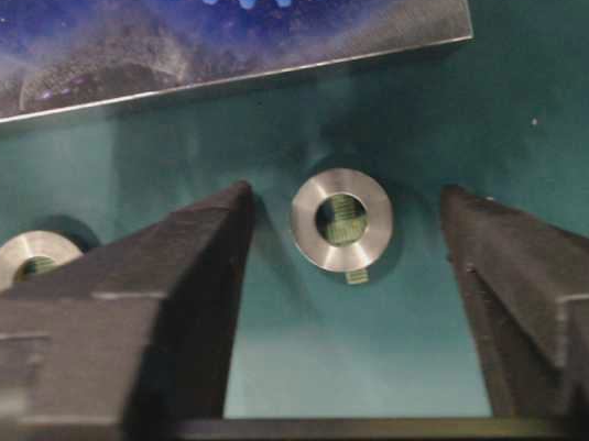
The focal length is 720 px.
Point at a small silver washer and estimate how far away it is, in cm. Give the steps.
Location: (340, 182)
Endpoints: (341, 168), (341, 272)
Size in the image = 272 - 168 = 104 px
Physical size ≈ 2.4 cm
Depth = focal length · physical size / size in the image = 720 · 2.4 / 104 = 16.6 cm
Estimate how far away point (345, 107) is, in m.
0.169
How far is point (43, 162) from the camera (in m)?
0.169
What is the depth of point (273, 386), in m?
0.172
